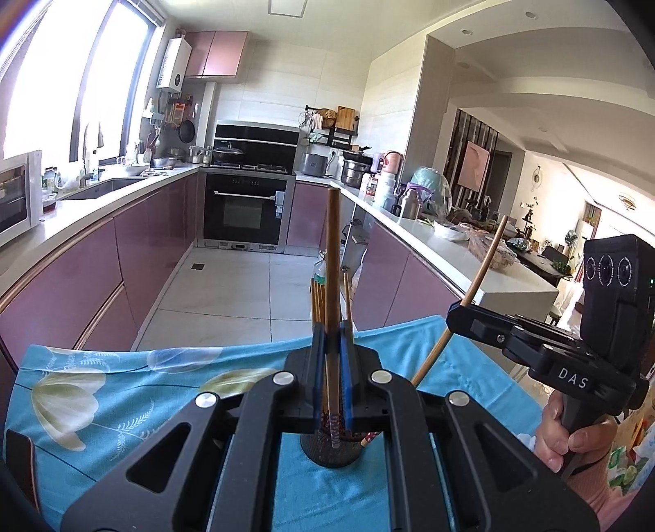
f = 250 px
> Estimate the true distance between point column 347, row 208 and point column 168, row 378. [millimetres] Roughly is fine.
1767 millimeters.
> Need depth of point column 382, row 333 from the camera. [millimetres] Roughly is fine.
501 millimeters.
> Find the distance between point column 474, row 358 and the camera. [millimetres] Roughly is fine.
459 millimeters.
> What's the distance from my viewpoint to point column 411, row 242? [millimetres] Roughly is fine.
970 millimeters.
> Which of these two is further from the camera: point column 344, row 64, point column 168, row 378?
Point column 344, row 64.
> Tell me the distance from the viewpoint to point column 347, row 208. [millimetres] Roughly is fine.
1904 millimeters.
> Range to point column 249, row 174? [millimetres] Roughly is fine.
2065 millimeters.
